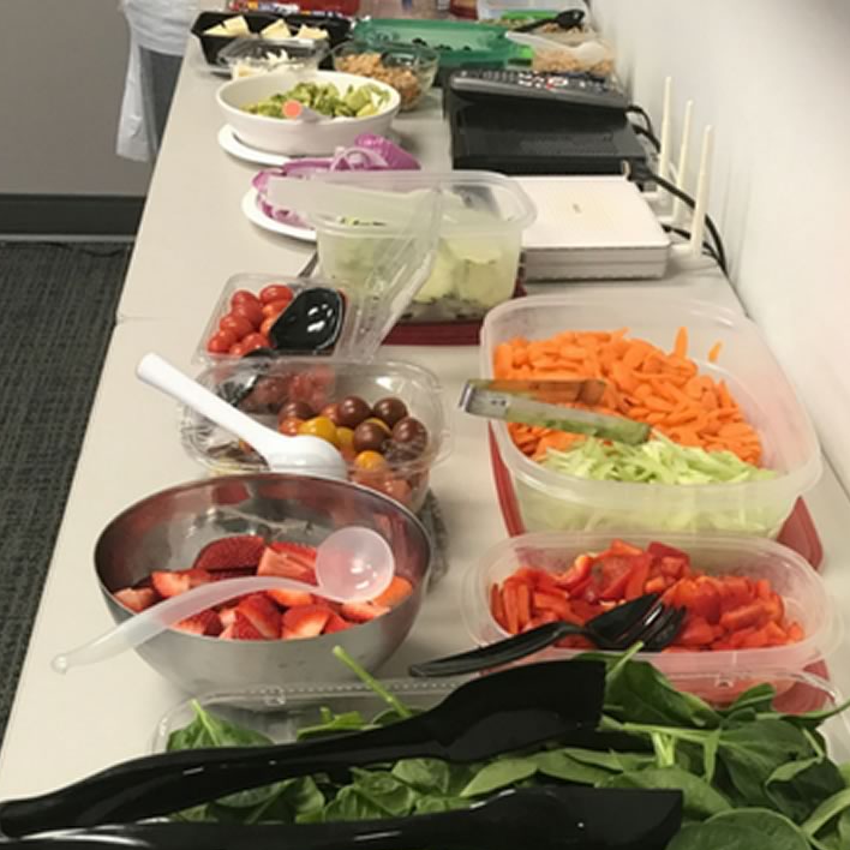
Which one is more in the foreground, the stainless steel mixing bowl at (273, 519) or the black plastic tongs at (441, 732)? the black plastic tongs
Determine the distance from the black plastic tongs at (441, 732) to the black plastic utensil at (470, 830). 6.5cm
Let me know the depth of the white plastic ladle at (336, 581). 87.4cm
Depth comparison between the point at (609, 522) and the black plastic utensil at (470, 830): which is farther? the point at (609, 522)
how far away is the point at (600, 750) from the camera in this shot 73.8cm
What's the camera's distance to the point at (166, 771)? 67.3cm
